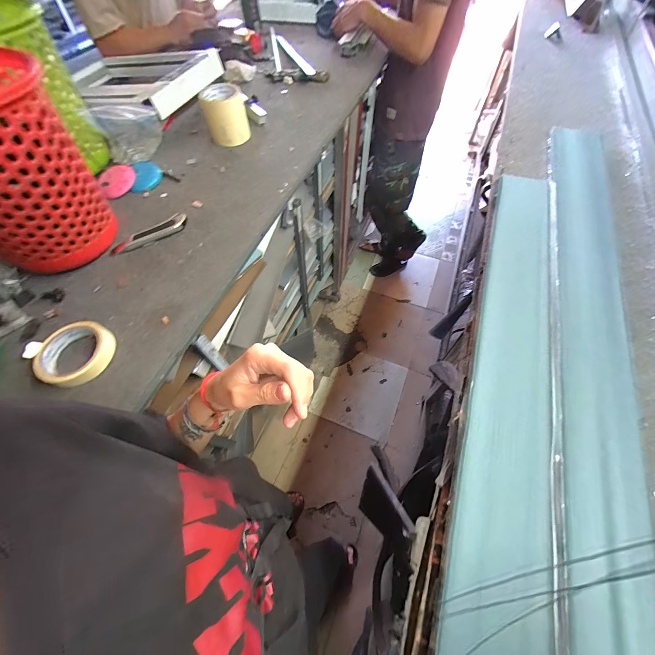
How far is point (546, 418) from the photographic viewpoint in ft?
1.450

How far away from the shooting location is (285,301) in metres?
0.967

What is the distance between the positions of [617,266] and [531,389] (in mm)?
383

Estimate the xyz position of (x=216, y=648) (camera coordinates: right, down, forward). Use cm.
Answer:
(-7.9, 22.9, 20.3)

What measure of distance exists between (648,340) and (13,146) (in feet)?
3.341

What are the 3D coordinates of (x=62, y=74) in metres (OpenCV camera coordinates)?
(-0.488, -0.467, 0.526)

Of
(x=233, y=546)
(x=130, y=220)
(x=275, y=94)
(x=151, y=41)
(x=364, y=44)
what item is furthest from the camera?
(x=151, y=41)

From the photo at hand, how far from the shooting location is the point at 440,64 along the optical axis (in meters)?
0.900

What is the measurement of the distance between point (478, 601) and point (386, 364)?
1.125 m

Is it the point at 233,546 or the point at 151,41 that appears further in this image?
the point at 151,41

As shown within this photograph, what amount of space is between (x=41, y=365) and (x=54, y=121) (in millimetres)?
340

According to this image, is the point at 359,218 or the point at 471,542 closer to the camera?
the point at 471,542

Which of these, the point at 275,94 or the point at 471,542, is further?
the point at 275,94

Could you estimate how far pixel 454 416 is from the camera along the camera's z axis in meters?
0.474

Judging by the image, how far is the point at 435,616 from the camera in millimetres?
352

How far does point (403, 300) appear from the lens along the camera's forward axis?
65.15 inches

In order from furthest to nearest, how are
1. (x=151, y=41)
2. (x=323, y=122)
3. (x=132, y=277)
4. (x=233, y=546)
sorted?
(x=151, y=41)
(x=323, y=122)
(x=132, y=277)
(x=233, y=546)

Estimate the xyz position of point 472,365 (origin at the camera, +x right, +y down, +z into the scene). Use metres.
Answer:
(0.254, 0.067, 0.501)

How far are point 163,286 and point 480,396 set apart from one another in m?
0.567

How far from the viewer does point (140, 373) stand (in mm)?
424

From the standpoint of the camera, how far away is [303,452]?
4.213 feet

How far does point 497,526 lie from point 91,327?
65.5 centimetres

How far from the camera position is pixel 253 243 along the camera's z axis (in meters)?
0.555
